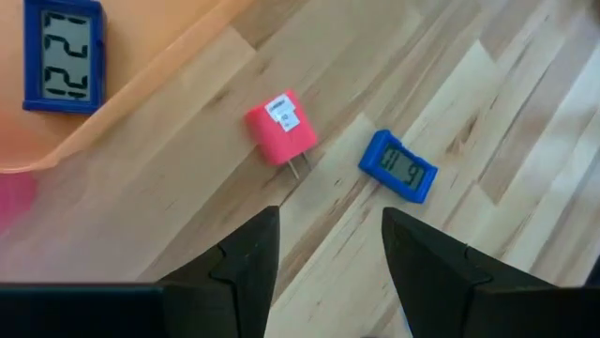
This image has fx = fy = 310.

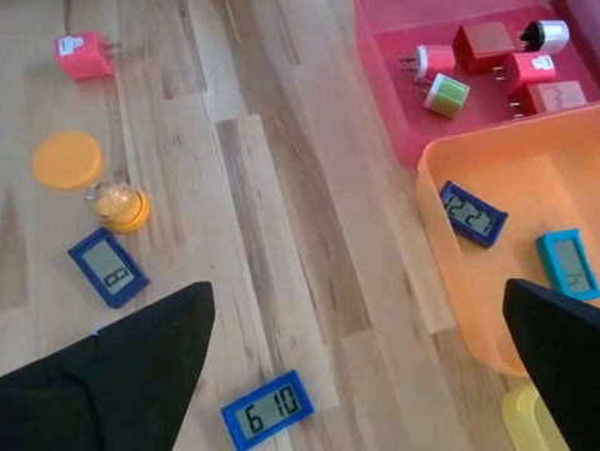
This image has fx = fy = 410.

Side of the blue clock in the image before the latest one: right.
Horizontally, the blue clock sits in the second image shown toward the left.
